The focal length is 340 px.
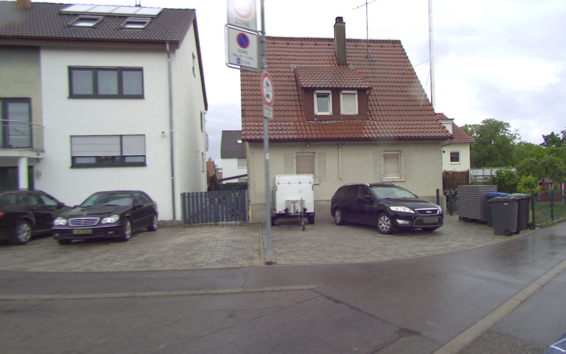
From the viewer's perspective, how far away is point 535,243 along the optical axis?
25.7ft

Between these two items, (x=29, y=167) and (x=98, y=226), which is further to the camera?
(x=29, y=167)

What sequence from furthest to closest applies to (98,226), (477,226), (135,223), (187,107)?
(187,107)
(477,226)
(135,223)
(98,226)

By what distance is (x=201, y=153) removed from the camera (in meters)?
22.9

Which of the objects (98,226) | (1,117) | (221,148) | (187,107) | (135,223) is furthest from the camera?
(221,148)

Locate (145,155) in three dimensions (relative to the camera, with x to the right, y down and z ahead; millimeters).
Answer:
(-5761, -848, 14274)

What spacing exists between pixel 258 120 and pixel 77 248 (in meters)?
8.92

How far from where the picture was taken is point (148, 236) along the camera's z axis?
1031cm

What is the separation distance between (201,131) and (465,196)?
16992mm

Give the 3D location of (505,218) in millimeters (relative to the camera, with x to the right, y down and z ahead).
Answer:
(6248, 1111, 9315)

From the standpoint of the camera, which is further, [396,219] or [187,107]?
[187,107]

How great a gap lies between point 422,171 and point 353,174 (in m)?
3.33

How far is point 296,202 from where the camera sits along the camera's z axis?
11.5 metres

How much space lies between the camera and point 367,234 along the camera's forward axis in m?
9.48

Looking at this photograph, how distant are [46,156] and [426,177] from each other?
16.3m

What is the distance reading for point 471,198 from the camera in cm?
1174

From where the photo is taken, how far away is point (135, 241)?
929 centimetres

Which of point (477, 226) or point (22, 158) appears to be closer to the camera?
point (477, 226)

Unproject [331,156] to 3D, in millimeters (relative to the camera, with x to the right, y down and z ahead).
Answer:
(2197, -902, 15053)

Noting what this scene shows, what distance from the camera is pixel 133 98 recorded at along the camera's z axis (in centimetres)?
1424

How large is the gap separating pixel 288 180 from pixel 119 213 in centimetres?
539

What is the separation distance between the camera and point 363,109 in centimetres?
1594

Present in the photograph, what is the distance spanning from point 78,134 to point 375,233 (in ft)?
40.1
